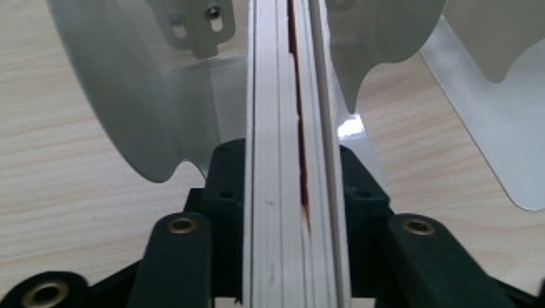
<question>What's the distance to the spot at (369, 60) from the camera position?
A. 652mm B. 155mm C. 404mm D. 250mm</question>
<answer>B</answer>
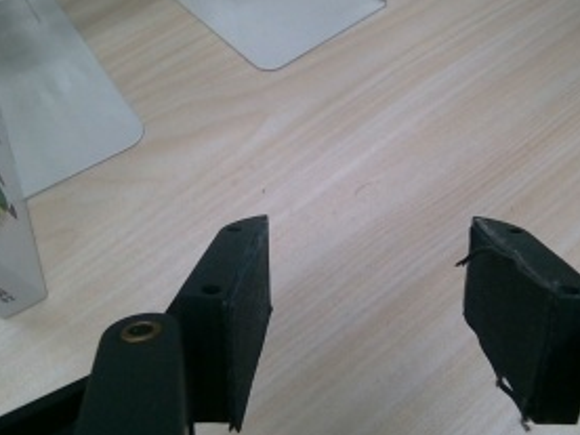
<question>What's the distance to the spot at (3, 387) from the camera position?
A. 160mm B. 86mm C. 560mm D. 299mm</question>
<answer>A</answer>
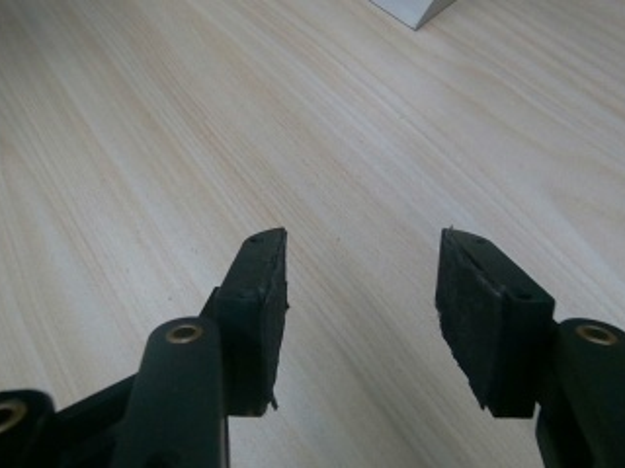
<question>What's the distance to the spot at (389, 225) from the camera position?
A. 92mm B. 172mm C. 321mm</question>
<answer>B</answer>
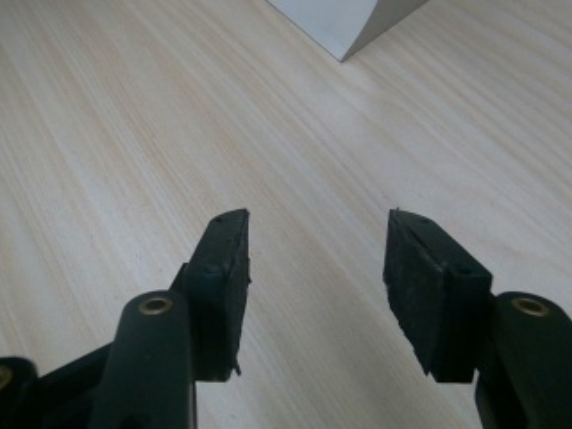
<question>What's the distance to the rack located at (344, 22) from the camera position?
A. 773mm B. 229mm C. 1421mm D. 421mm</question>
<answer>B</answer>
